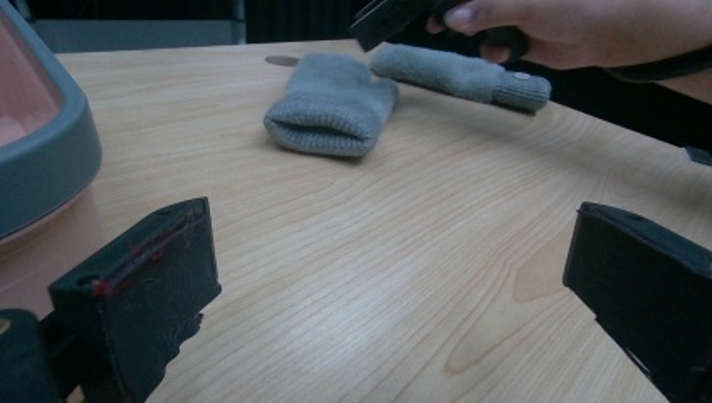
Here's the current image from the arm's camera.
Pixel (340, 323) lies at roughly 155 mm from the camera.
The z-distance from the camera to pixel (551, 353) is 156 mm.
From the lens, pixel (655, 204) is about 284 mm away.
Pixel (499, 304) and pixel (397, 135) differ in depth, and the closer of them is pixel (499, 304).
The camera sees pixel (257, 303) at a depth of 158 mm.
The real-world distance between pixel (397, 135) and pixel (257, 303) is approximately 213 mm.
As far as I can tell, pixel (415, 346) is 150 mm from the camera.
The vector from pixel (499, 304) to pixel (415, 346) has a length of 52 mm.
